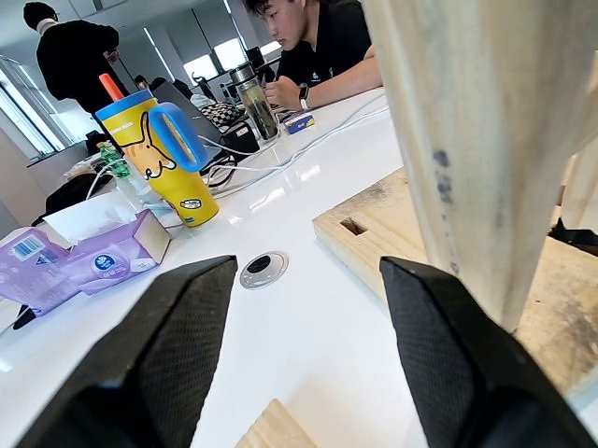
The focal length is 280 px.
**Along the viewing direction, how far away is the round grommet at column 262, row 269?**
~311 millimeters

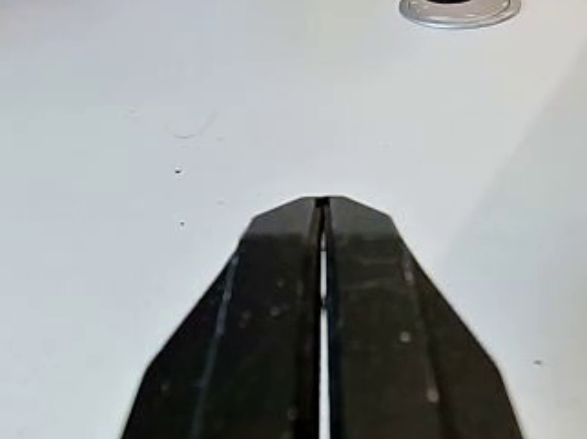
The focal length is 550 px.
**Along the viewing direction, how far away is the spot at column 299, row 133?**
~201 millimeters

